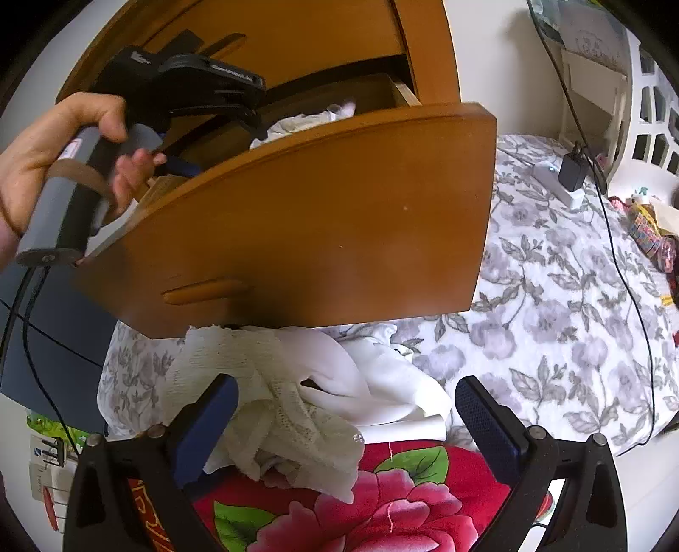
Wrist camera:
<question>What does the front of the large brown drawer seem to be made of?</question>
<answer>It seems to be made of wood with a smooth, varnished finish.</answer>
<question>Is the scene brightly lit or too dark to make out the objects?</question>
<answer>The scene is brightly lit, and the main objects are easy to make out.</answer>
<question>Give me the direct distance from the bed at (551, 323) to the surface at (289, 483). (Unit: centimetres) Just the number.</question>
<answer>33.5</answer>
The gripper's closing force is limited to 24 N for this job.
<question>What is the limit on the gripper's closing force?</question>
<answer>The closing force is limited to 24 N.</answer>
<question>What's the distance from my viewpoint to the surface at (505, 328)? (Unit: centimetres) Just the number.</question>
<answer>27.6</answer>
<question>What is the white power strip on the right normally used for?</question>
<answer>It is normally used to supply electricity to plugged-in devices.</answer>
<question>what is distance of the red flowered blanket at (381, 496) to the camera
(Unit: centimetres) Just the number.</question>
<answer>12.2</answer>
